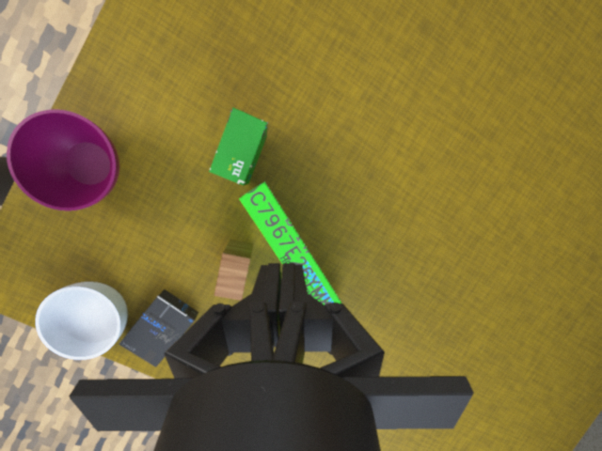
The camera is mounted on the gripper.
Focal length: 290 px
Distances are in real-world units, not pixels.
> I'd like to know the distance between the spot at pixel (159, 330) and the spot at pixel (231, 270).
5.4 in.
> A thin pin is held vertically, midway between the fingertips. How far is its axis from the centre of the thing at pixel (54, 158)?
8.6 in.
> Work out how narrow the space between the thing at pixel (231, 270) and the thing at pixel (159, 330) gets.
2.3 in.
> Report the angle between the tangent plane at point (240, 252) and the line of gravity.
1 degree.
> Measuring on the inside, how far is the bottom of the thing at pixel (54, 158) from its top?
1.7 in.
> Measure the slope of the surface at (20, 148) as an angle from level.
77 degrees.
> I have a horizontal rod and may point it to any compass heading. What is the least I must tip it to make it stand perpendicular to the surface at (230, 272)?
90 degrees.
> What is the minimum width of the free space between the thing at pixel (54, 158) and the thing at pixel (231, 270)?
5.1 in.
